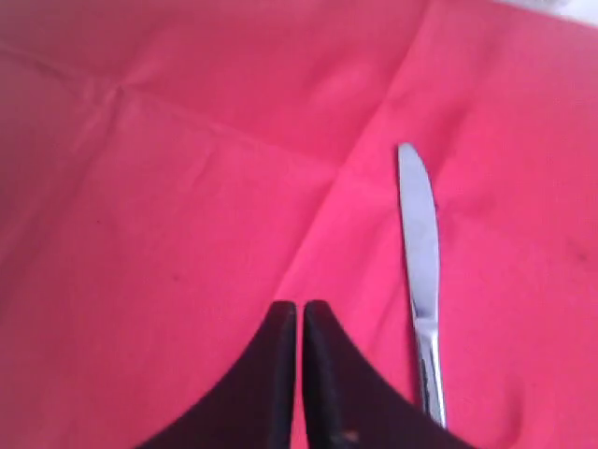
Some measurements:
Give the depth of the red cloth located at (188, 168) relative to the camera.
273 mm

how far between the red cloth located at (188, 168) and the steel table knife located at (419, 243)
139 mm

What's the distance between pixel (397, 250) and pixel (179, 192)?
128 mm

I'm trying to figure out if pixel (190, 113) or the steel table knife located at (419, 243) is closer to the camera. Which?
The steel table knife located at (419, 243)

